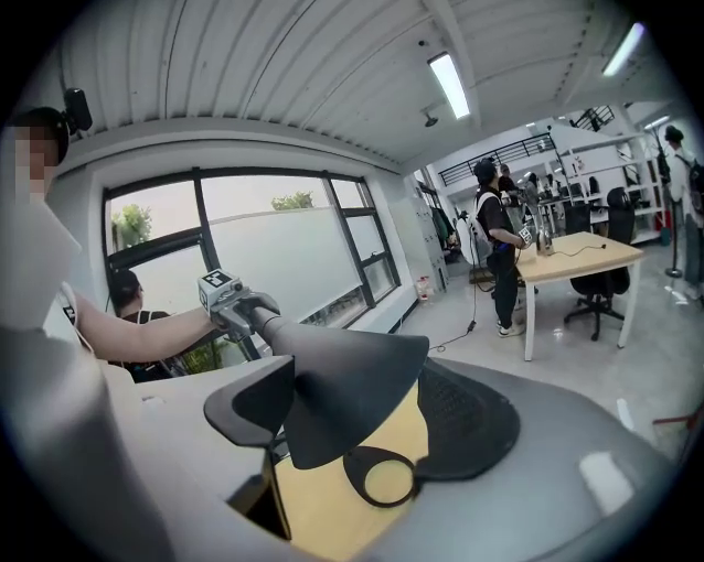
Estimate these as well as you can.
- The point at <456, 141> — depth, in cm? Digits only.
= 240.5
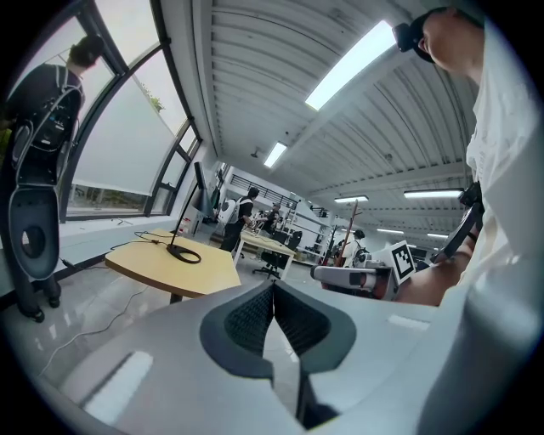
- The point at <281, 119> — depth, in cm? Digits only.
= 198.8
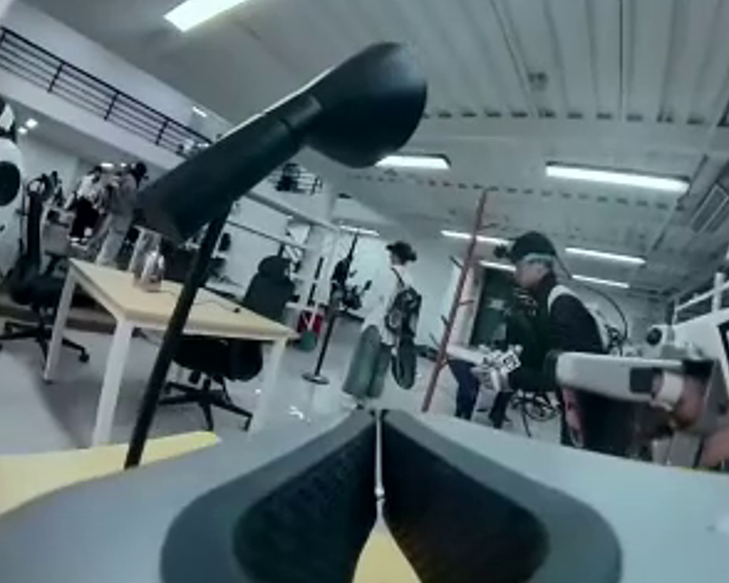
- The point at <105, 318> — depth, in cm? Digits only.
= 312.2
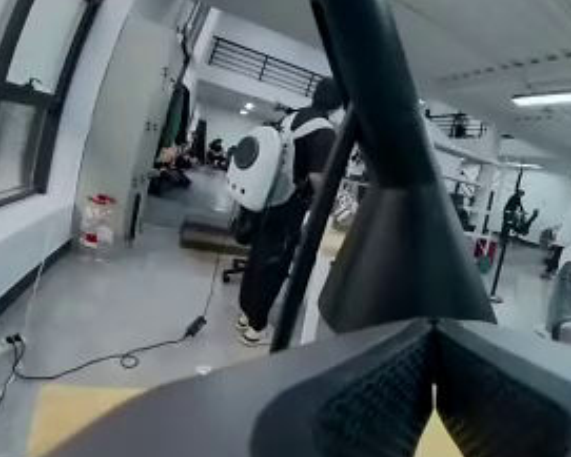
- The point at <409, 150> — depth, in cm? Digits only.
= 16.6
